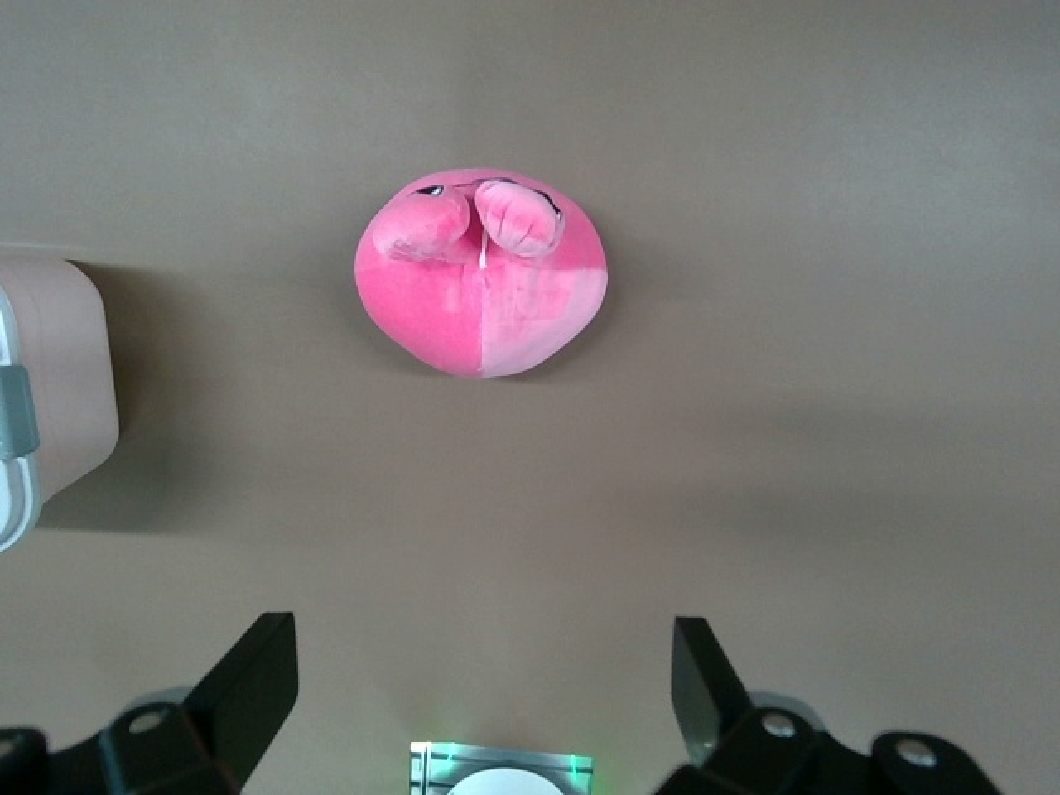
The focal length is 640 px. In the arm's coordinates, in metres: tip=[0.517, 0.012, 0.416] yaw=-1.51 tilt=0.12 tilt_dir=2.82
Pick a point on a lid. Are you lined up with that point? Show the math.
Lid: pixel (20, 439)
Going straight down, the gripper lands at: (537, 361)
Gap right in the picture: about -0.352 m
Gap up in the picture: about -0.025 m
Picture right, in the arm's axes = (cos(yaw), sin(yaw)) = (cos(-1.51), sin(-1.51)) = (0.061, -0.998)
Picture up, in the arm's axes = (-sin(yaw), cos(yaw)) = (0.998, 0.061)
Move = gap right * picture right + gap up * picture up = -0.352 * (0.061, -0.998) + (-0.025) * (0.998, 0.061) = (-0.046, 0.350) m
New position = tip + move = (0.517, 0.012) + (-0.046, 0.350) = (0.471, 0.362) m
Length of the move = sqrt((-0.046)^2 + 0.350^2) = 0.353 m
Lined up (within 0.02 m)? 0.353 >= 0.02, so no
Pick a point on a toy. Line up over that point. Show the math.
Toy: pixel (481, 269)
Going straight down, the gripper lands at: (537, 361)
Gap right in the picture: about -0.031 m
Gap up in the picture: about 0.085 m
Picture right, in the arm's axes = (cos(yaw), sin(yaw)) = (cos(-1.51), sin(-1.51)) = (0.061, -0.998)
Picture up, in the arm's axes = (-sin(yaw), cos(yaw)) = (0.998, 0.061)
Move = gap right * picture right + gap up * picture up = -0.031 * (0.061, -0.998) + 0.085 * (0.998, 0.061) = (0.083, 0.036) m
New position = tip + move = (0.517, 0.012) + (0.083, 0.036) = (0.600, 0.048) m
Length of the move = sqrt(0.083^2 + 0.036^2) = 0.090 m
Lined up before the move (within 0.02 m)? 0.090 >= 0.02, so no
